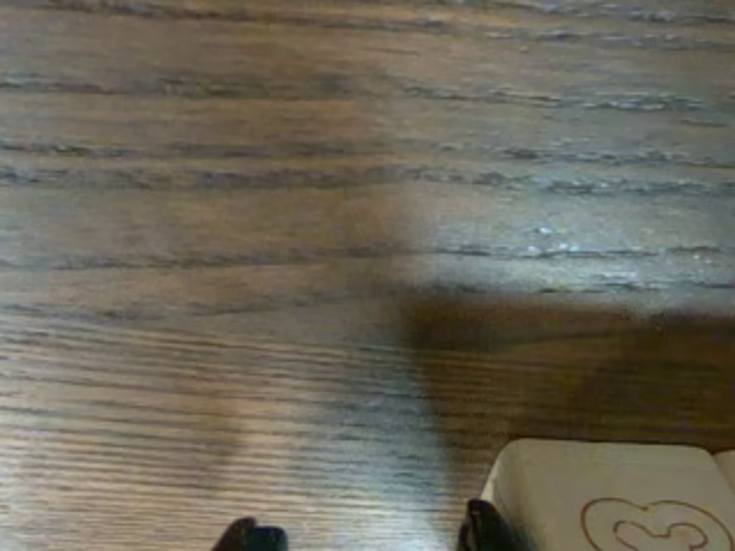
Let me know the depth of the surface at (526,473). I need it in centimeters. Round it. approximately 9 centimetres
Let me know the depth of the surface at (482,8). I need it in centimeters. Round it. approximately 7 centimetres
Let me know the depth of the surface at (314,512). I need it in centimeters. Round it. approximately 10 centimetres
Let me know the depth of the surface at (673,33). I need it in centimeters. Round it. approximately 7 centimetres
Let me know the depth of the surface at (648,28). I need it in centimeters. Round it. approximately 7 centimetres
